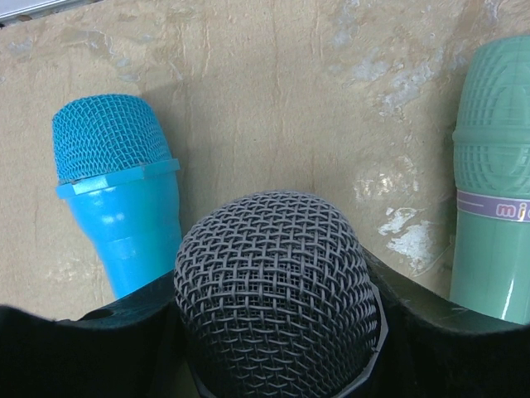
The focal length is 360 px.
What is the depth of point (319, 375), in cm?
7.8
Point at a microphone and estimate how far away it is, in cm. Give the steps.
Pixel: (118, 166)
Edge pixels: (71, 211), (176, 160)
Apparent span = sqrt((176 - 71)**2 + (211 - 160)**2) = 117 px
True span ~ 4.5 cm
Depth = focal length * true span / apparent span = 360 * 4.5 / 117 = 13.8 cm
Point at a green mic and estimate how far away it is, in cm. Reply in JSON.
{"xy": [515, 134], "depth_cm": 13.4}
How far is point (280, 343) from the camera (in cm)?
7.5
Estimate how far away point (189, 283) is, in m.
0.080
